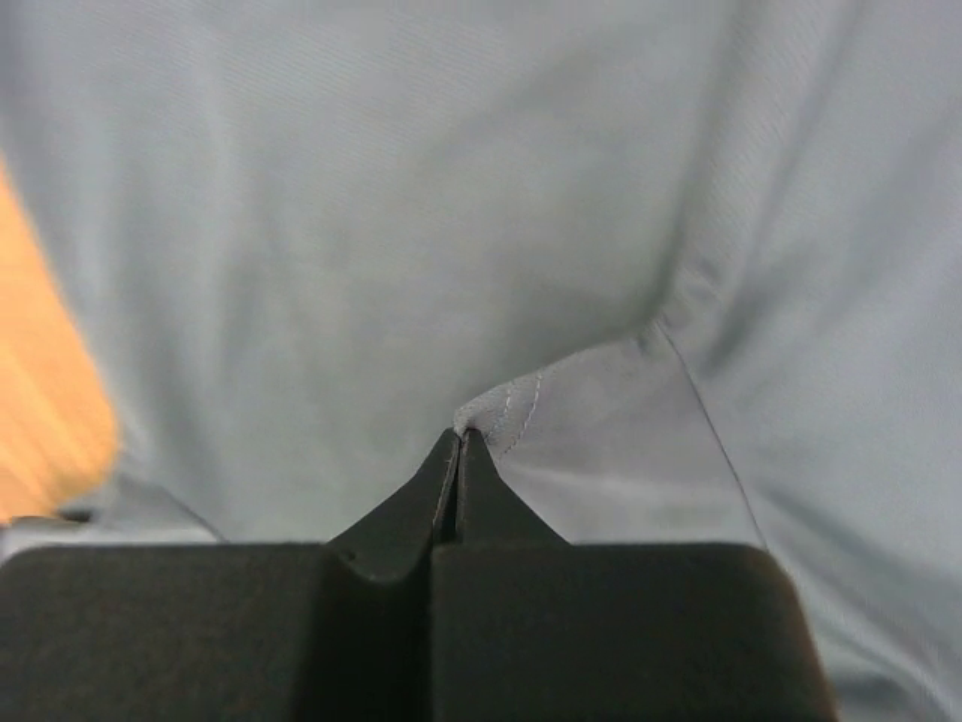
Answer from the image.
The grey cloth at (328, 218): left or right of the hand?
Left.

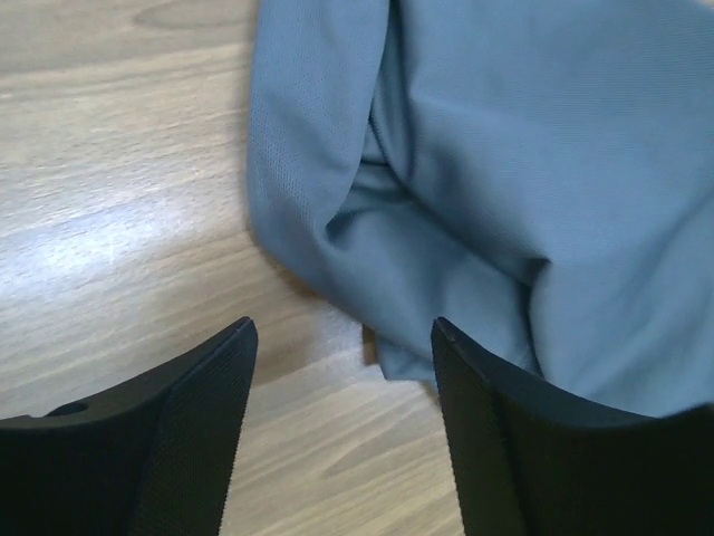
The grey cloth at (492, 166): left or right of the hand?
Right.

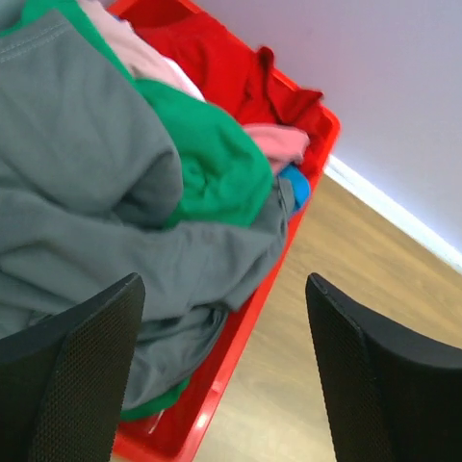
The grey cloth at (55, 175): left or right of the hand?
Left.

